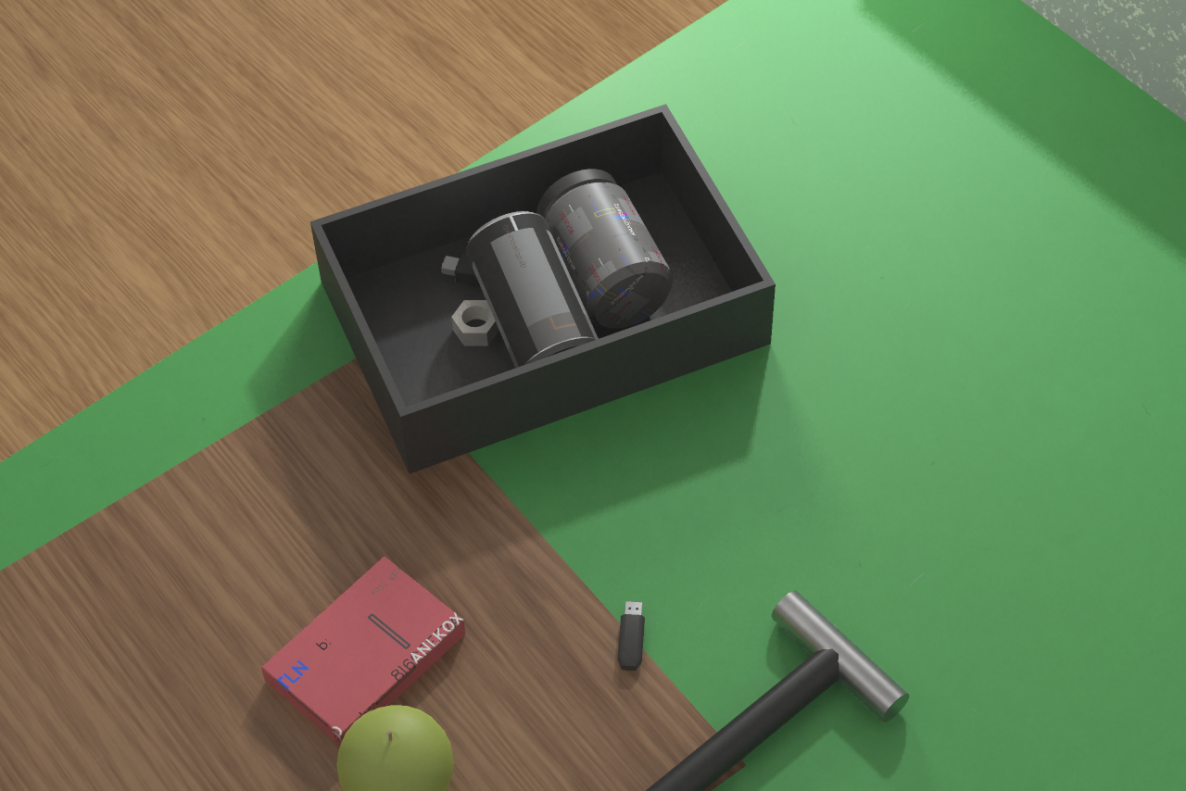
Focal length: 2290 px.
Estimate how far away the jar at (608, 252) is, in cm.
179.5
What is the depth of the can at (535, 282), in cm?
170.4
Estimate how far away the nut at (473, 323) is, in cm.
181.3
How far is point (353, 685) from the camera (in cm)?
158.5
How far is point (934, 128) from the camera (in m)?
1.904
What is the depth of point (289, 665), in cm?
159.5
